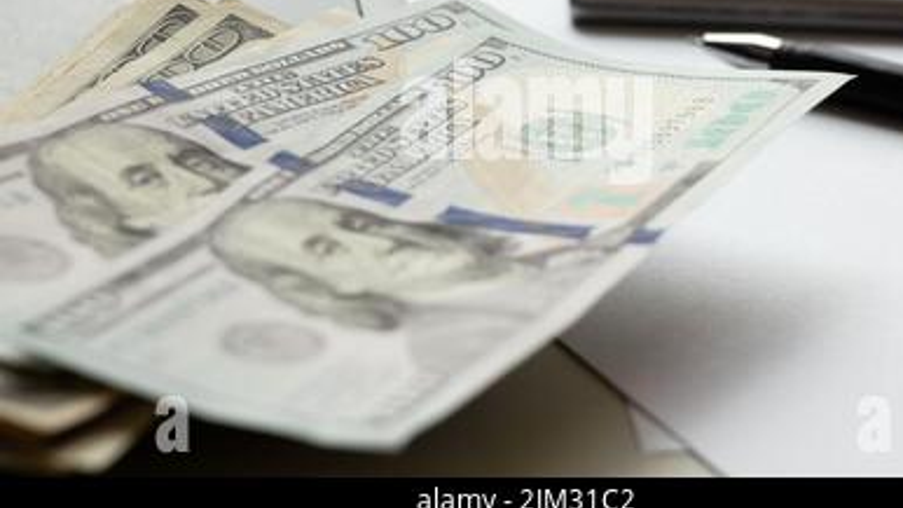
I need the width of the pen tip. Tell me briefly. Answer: roughly 0.006 m
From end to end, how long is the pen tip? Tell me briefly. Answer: Roughly 0.019 m at its longest.
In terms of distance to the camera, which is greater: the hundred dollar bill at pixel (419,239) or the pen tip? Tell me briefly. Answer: The pen tip.
